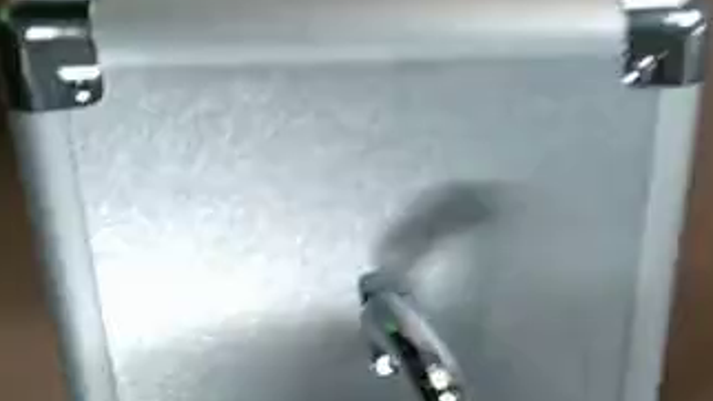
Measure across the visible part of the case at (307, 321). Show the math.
Actual size ≈ 15.1 cm
Opposite edges: (58, 321), (667, 321)
Apparent size = 667 − 58 = 609 px
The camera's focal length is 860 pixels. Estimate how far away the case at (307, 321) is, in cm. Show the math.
Distance from the camera = focal length × actual size ÷ apparent size = 860 × 15.1 ÷ 609 = 21.3 cm
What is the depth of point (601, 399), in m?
0.231
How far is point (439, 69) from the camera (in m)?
0.189
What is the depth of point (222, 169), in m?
0.190
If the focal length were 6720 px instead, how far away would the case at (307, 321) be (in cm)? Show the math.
Distance from the camera = focal length × actual size ÷ apparent size = 6720 × 15.1 ÷ 609 = 166.6 cm
